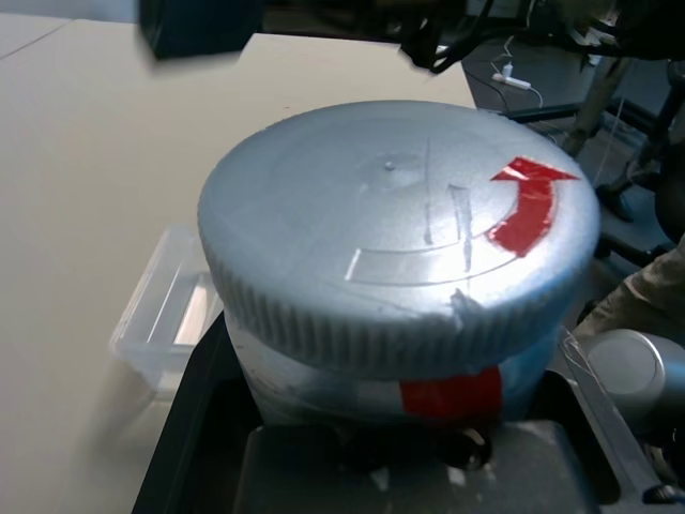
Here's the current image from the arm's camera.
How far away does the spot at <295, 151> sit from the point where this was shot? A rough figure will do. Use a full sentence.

The distance between the lens and the spot at <295, 151> is 8 cm.

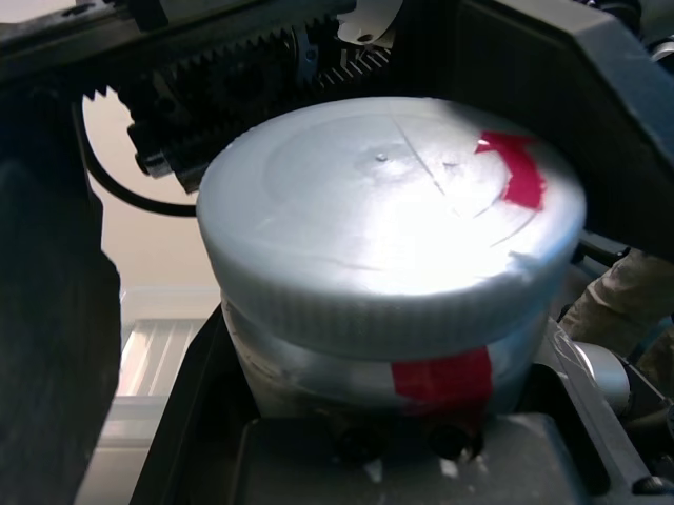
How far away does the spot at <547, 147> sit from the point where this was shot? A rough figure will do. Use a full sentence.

The distance between the lens and the spot at <547, 147> is 7 cm.

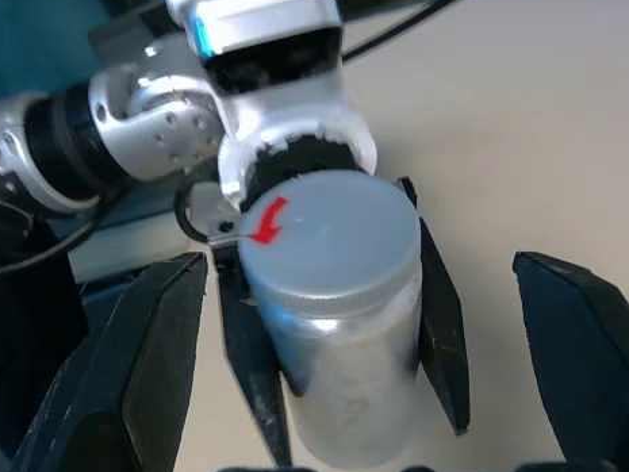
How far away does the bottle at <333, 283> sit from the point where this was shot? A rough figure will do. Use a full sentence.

The distance between the lens and the bottle at <333, 283> is 13 cm.

